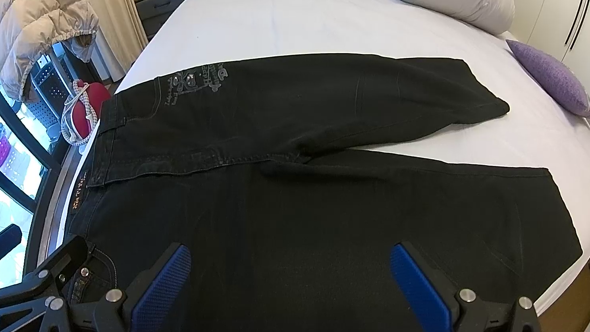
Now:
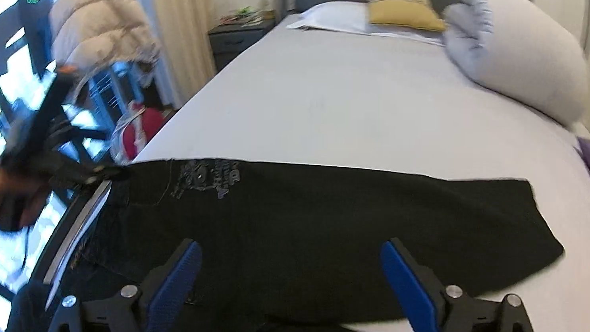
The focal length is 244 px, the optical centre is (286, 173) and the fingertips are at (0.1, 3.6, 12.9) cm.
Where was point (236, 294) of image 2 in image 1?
[260, 147]
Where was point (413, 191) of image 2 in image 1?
[372, 65]
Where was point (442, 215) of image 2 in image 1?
[400, 78]
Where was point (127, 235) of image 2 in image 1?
[133, 145]
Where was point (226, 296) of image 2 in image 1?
[252, 151]
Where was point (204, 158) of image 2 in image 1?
[190, 68]
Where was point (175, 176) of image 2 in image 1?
[165, 89]
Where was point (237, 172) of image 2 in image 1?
[224, 70]
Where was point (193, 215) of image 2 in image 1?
[193, 110]
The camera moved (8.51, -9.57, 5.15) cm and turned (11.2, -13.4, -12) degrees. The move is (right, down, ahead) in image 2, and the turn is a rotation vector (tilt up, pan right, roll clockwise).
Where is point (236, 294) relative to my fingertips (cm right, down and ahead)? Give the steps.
Same point in image 1: (260, 147)
Lens distortion: too large to triangulate
Depth by eye ≈ 21.8 cm
Right of the camera ≈ -4.9 cm
Down from the camera ≈ 12.0 cm
Offset = (right, down, depth) − fingertips = (-4.9, 12.0, 21.8) − (0.1, 3.6, 12.9) = (-5.0, 8.4, 8.9) cm
Between the fingers? no
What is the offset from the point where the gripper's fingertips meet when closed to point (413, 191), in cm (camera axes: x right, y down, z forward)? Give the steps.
Same point in image 1: (372, 65)
Lens distortion: too large to triangulate
Depth by eye ≈ 28.4 cm
Right of the camera ≈ 16.6 cm
Down from the camera ≈ 2.2 cm
Offset = (right, down, depth) − fingertips = (16.6, 2.2, 28.4) − (0.1, 3.6, 12.9) = (16.5, -1.4, 15.5) cm
Between the fingers? no
